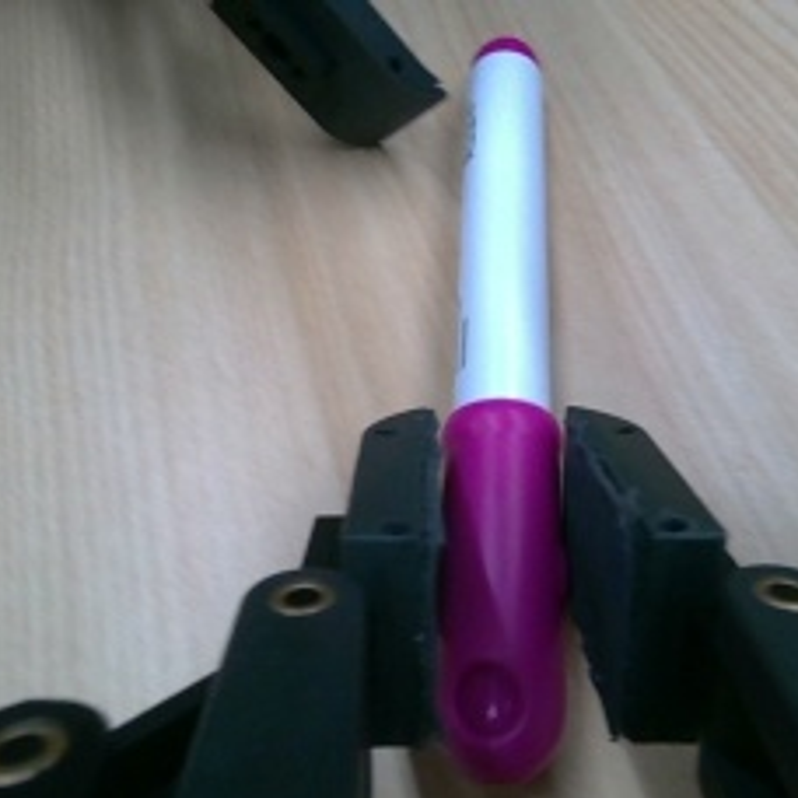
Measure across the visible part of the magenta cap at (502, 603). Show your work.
Real size ≈ 4.1 cm
Edge pixels: (502, 400), (502, 782)
Size in pixels = 782 - 400 = 382 px
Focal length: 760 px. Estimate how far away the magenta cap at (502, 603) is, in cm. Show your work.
Distance from the camera = focal length × real size / size in pixels = 760 × 4.1 / 382 = 8.2 cm
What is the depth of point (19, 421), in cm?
12.2
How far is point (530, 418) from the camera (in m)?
0.091
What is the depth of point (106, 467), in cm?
11.8
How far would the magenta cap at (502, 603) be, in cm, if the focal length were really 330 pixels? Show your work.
Distance from the camera = focal length × real size / size in pixels = 330 × 4.1 / 382 = 3.5 cm
